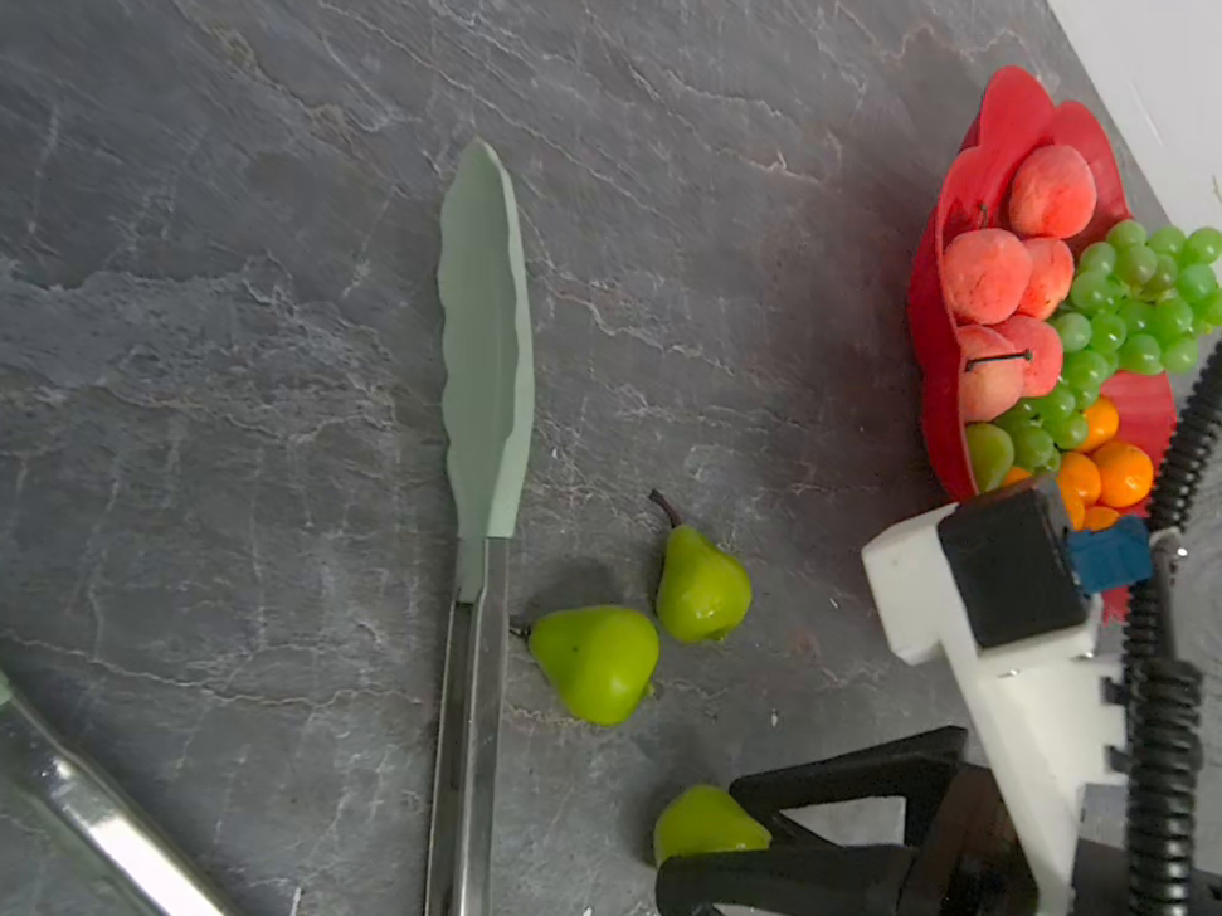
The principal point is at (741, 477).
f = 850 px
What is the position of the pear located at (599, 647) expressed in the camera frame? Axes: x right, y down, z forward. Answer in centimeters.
(-3.6, 3.8, 22.5)
